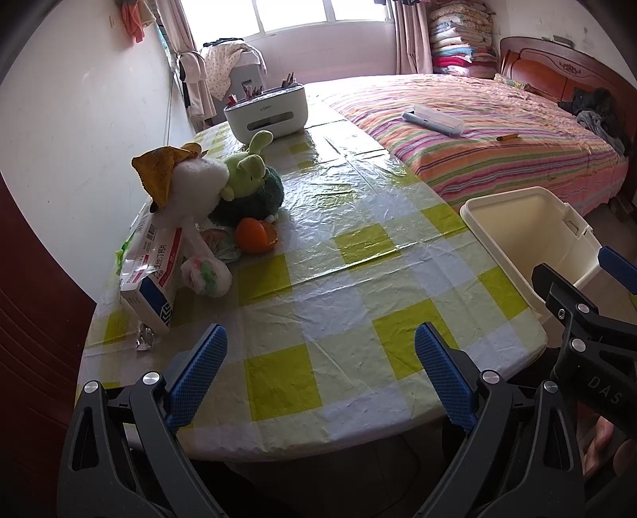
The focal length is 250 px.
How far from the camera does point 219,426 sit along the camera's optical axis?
15.0 centimetres

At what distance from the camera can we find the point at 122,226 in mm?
626

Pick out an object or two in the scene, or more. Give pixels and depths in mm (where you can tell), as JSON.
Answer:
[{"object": "white organiser box", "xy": [266, 113], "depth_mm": 483}, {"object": "orange peel", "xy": [254, 236], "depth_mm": 258}, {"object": "clear scrap", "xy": [144, 338]}, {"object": "crumpled white wrapper ball", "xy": [206, 275], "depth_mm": 199}, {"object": "cream bin", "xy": [529, 235], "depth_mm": 303}, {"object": "tissue pack", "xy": [153, 267], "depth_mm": 200}]

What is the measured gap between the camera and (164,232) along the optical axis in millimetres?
238

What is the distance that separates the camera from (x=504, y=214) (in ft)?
0.896

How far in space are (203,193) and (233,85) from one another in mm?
2093

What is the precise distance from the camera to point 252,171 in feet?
0.777

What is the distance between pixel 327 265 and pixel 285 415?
14.6cm

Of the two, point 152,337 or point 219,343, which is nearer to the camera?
point 219,343

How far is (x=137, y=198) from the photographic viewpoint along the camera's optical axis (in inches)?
28.80

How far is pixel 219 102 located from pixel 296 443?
7.477 feet

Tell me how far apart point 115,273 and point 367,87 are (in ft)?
3.722

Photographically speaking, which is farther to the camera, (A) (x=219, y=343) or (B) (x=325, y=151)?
(B) (x=325, y=151)

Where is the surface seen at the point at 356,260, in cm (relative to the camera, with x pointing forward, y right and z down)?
(24.3, 3.7, -0.1)

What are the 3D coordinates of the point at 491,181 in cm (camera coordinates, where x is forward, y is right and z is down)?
(40.5, 36.4, -16.9)

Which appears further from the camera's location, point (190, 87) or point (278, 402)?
point (190, 87)

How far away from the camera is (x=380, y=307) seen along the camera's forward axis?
20.2cm

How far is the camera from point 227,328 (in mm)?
215
